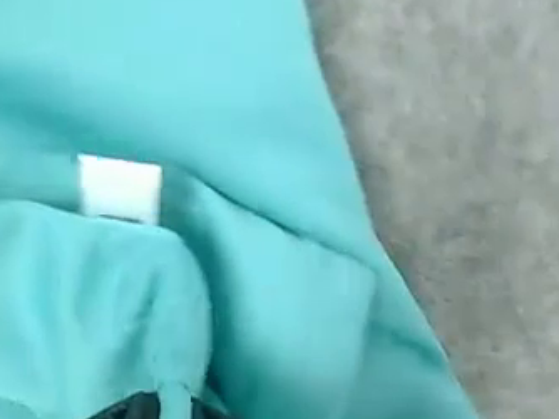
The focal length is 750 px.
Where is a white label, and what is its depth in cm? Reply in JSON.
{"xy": [121, 188], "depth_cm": 14.9}
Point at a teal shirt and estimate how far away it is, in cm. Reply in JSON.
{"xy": [2, 196], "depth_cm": 14.8}
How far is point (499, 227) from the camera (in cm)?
20.9
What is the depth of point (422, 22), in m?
0.188
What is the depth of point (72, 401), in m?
0.154
